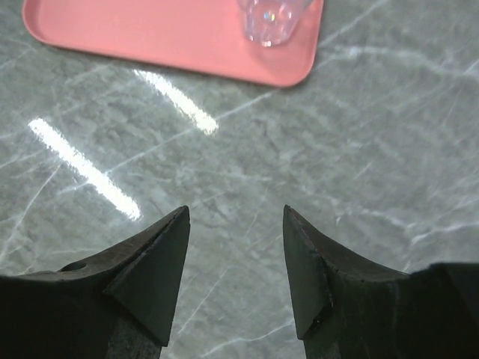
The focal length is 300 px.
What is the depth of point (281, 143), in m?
0.316
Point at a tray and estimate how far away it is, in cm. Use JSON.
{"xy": [150, 30], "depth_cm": 31.5}
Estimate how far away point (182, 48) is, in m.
0.314
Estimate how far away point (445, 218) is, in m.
0.319
